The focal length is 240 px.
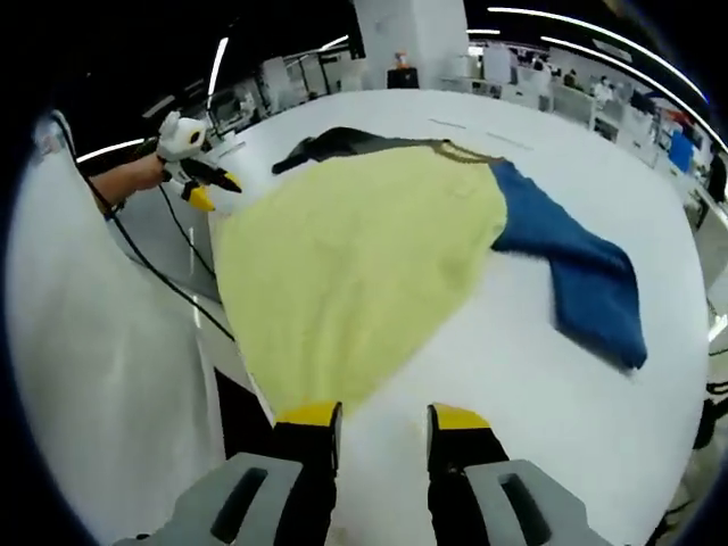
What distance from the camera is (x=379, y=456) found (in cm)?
12.2

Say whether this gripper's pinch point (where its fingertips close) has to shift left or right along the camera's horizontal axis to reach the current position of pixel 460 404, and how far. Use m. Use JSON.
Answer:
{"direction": "right", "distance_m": 0.041}

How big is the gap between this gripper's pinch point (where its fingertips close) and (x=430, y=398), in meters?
0.029

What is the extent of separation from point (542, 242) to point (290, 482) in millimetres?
252

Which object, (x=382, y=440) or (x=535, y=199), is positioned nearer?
(x=382, y=440)

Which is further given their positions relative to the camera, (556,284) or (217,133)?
(217,133)

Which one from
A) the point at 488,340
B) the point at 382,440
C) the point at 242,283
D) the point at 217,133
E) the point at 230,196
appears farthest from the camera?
the point at 217,133

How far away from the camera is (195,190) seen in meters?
0.256

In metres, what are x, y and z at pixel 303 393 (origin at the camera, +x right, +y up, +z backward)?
(-0.052, -0.071, -0.154)

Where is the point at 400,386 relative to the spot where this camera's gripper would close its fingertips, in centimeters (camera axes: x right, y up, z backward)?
(0.4, -0.6, -2.0)

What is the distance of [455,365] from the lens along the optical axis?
0.493 feet

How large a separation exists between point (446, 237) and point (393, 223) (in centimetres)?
5.9

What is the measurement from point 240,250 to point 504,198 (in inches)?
13.24

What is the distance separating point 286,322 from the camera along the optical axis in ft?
0.634

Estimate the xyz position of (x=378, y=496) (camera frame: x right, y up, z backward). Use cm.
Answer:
(0.1, -12.2, -10.6)

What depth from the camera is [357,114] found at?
26.33 inches

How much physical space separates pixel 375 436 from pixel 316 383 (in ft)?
0.179

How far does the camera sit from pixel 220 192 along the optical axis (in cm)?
46.1

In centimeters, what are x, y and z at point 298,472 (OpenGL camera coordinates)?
(-2.3, -5.4, -5.5)

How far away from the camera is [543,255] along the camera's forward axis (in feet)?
0.629

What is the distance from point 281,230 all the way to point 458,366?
9.97 inches

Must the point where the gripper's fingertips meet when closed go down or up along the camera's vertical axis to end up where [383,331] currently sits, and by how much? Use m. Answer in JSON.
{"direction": "up", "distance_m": 0.027}

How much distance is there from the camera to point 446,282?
18.9 cm

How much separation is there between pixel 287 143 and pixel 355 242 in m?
0.574

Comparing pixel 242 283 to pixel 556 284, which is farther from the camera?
pixel 242 283

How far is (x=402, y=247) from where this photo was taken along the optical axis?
0.727 feet

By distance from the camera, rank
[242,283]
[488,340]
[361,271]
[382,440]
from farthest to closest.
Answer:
1. [242,283]
2. [361,271]
3. [488,340]
4. [382,440]
